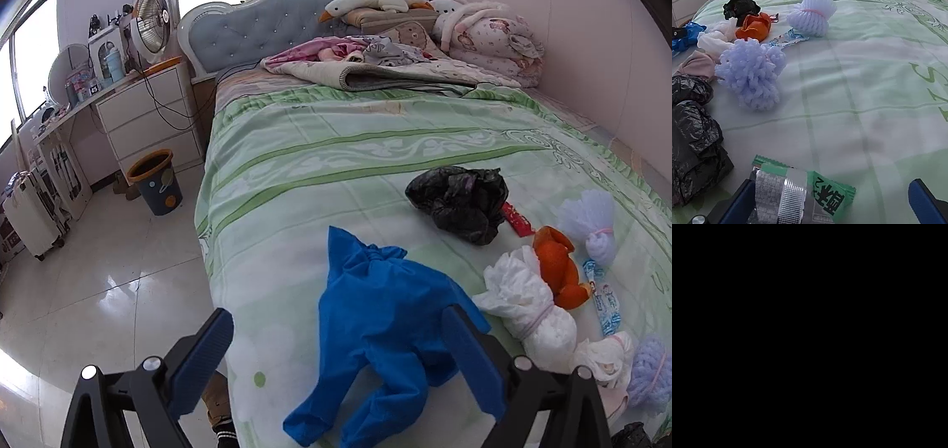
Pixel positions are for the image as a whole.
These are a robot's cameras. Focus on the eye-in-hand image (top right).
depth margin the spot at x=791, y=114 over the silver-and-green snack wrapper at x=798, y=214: 8.0 centimetres
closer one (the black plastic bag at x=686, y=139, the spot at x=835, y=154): The black plastic bag at x=686, y=139
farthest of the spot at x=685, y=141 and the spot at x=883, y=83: The spot at x=883, y=83
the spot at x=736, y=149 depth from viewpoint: 14.6 centimetres
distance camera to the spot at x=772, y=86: 16.1 centimetres
